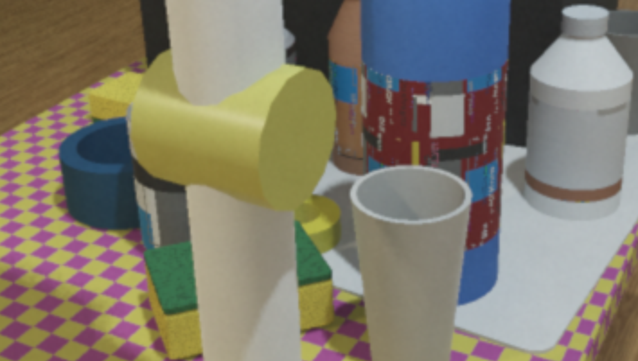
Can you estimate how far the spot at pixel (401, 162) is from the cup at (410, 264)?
83 millimeters.
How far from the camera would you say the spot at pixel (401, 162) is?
586 millimeters.
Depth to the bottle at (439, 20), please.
538 millimeters.
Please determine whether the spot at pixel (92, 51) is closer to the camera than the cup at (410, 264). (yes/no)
No.
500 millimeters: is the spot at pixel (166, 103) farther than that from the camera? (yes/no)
No.
